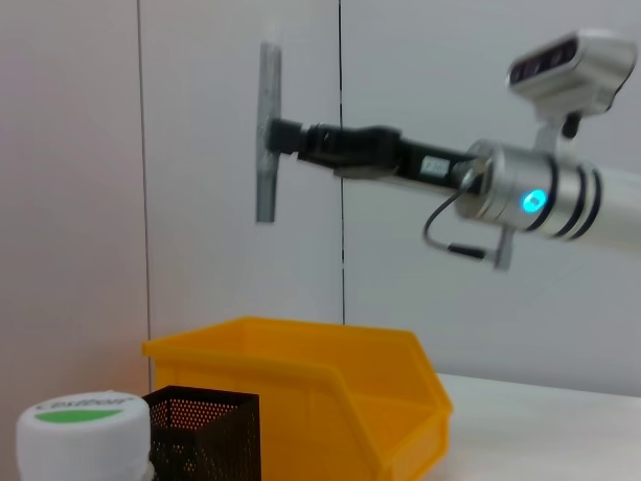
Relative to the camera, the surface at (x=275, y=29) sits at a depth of 76 cm.
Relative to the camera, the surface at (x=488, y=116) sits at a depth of 83 cm.
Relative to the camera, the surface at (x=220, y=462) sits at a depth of 36 cm.
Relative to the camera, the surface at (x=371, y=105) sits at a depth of 88 cm.
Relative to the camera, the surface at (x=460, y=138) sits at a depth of 84 cm.
